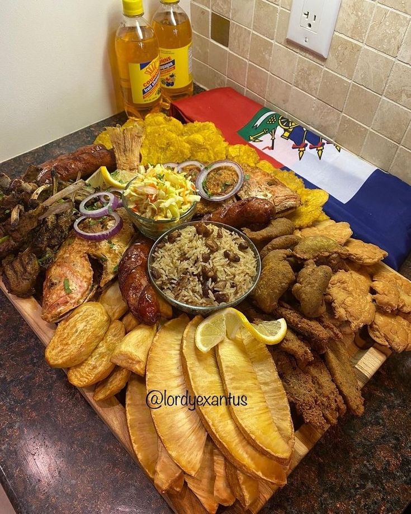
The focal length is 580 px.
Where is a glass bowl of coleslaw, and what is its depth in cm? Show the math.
Position in the image: (159, 199)
Endpoints: (125, 208), (196, 189)
Apparent size = √((196 - 125)² + (208 - 189)²) = 73 px
Real size ≈ 9.9 cm
Distance from the camera = focal length × real size / apparent size = 580 × 9.9 / 73 = 78.7 cm
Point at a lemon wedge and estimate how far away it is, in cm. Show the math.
Position in the image: (233, 325)
Endpoints: (196, 329), (286, 328)
Apparent size = √((286 - 196)² + (329 - 328)²) = 90 px
Real size ≈ 10.5 cm
Distance from the camera = focal length × real size / apparent size = 580 × 10.5 / 90 = 67.7 cm
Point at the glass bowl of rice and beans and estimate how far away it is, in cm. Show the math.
Position in the image: (204, 266)
Endpoints: (148, 267), (260, 266)
Apparent size = √((260 - 148)² + (267 - 266)²) = 112 px
Real size ≈ 14.1 cm
Distance from the camera = focal length × real size / apparent size = 580 × 14.1 / 112 = 73.0 cm
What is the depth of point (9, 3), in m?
0.835
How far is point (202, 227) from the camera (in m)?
0.757
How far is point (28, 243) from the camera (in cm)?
79.6
